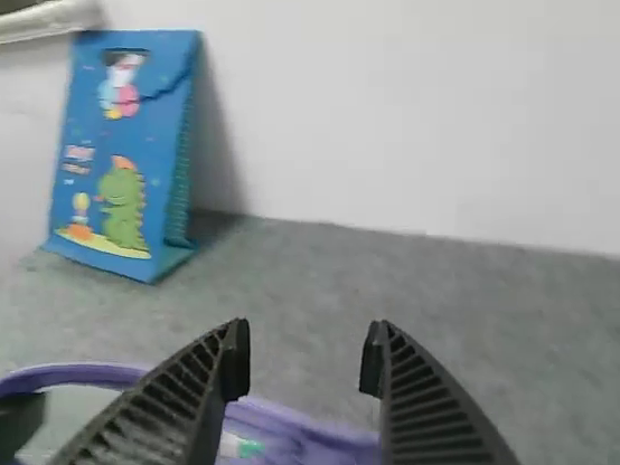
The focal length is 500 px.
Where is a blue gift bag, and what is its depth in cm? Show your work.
Pixel: (128, 151)
Edge pixels: (117, 273), (128, 30)
Size in pixels = sqrt((128 - 117)^2 + (273 - 30)^2) = 243 px
Real size ≈ 27.3 cm
Depth = focal length * real size / size in pixels = 500 * 27.3 / 243 = 56.2 cm
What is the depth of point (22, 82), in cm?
75.3
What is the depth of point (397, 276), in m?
0.464
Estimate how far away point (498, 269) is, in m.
0.444
